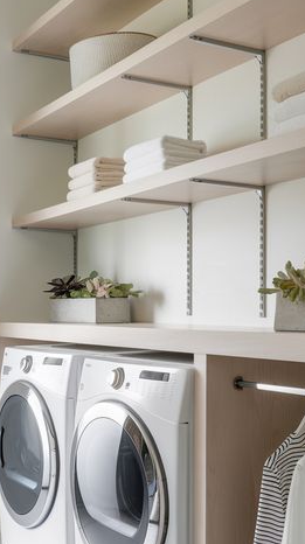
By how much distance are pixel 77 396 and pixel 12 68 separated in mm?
1870

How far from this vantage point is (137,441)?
6.99 ft

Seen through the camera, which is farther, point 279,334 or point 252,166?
point 252,166

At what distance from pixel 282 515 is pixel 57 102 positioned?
2046 mm

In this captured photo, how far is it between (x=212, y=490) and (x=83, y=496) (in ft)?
1.80

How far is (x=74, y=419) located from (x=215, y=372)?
2.37ft

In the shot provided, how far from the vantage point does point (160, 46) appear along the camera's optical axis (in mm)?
2584

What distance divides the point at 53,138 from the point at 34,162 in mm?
159

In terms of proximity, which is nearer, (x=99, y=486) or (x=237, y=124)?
(x=99, y=486)

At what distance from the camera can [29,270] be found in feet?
12.1

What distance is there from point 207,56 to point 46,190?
54.2 inches

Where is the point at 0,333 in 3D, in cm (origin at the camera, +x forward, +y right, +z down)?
(339, -68, 28)

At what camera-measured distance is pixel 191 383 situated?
205 cm

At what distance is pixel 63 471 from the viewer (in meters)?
2.59

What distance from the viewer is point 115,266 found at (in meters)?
3.48

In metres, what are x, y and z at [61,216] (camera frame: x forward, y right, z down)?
(3.27, -0.39, -0.24)

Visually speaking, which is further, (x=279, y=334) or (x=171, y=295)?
(x=171, y=295)

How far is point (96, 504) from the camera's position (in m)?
2.32

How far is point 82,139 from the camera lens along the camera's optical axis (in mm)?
3821

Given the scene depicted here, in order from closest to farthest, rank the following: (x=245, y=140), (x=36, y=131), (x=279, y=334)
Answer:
(x=279, y=334) < (x=245, y=140) < (x=36, y=131)

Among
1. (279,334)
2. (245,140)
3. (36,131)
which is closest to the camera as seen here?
(279,334)

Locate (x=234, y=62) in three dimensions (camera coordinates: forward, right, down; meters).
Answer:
(2.72, 0.28, -0.73)

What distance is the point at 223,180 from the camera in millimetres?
2502
